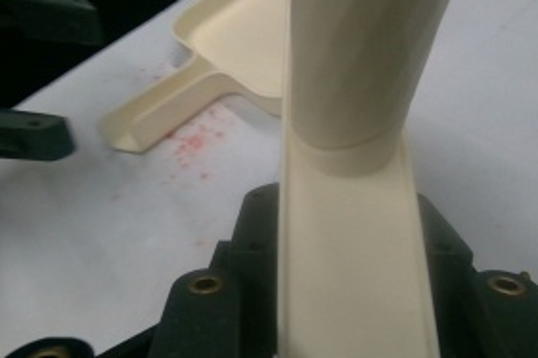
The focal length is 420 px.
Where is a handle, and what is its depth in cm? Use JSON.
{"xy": [136, 125], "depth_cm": 25.5}
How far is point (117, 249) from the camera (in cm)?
22.4
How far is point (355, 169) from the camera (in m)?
0.09
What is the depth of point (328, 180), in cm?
9.1
